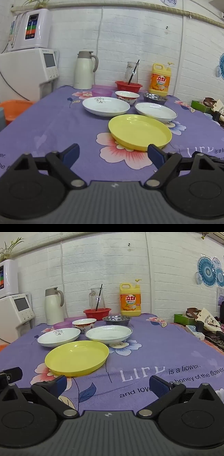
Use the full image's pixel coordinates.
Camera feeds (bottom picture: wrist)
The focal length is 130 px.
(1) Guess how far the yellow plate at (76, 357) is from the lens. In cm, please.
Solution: 35.7
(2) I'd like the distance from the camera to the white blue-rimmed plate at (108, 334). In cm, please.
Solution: 51.4
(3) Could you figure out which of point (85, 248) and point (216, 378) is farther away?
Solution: point (85, 248)
